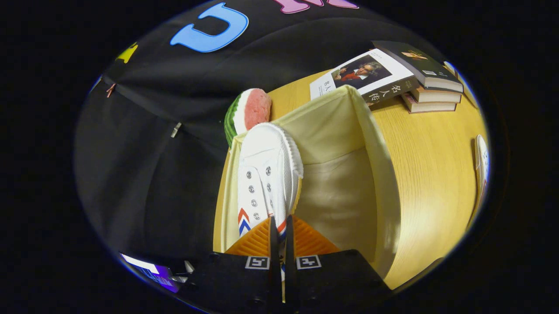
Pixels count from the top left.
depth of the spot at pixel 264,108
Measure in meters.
I'd say 0.432 m.
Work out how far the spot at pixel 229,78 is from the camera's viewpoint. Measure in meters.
0.542 m, roughly.
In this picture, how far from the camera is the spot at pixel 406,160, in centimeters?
Roughly 19.9 cm from the viewpoint.
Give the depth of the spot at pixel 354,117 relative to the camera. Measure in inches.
Roughly 6.6 in.
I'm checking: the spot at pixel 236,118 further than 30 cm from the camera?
yes
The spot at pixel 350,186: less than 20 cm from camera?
no
